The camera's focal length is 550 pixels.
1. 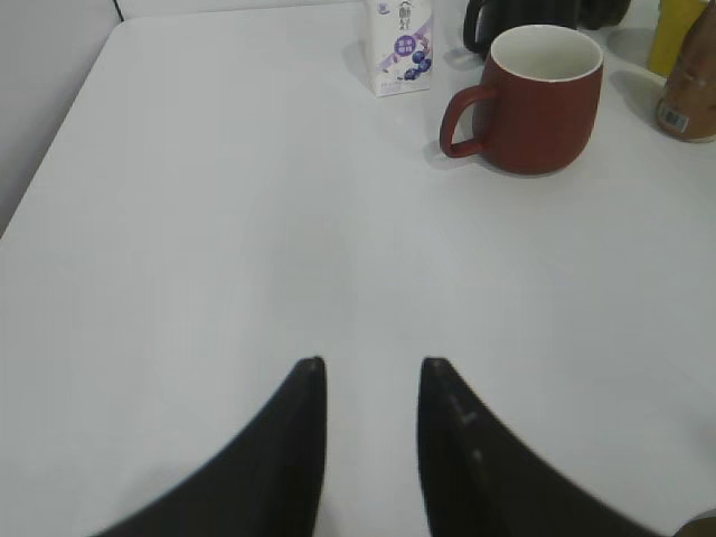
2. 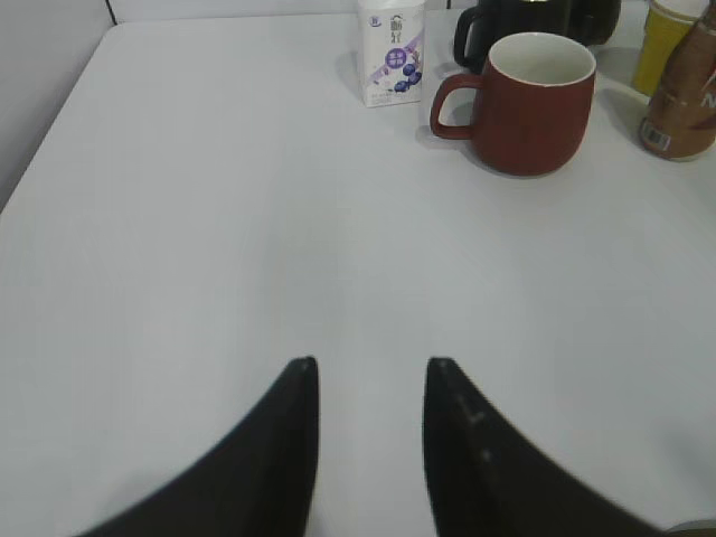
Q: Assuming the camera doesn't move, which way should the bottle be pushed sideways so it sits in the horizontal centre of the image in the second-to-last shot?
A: left
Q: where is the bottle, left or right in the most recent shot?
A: right
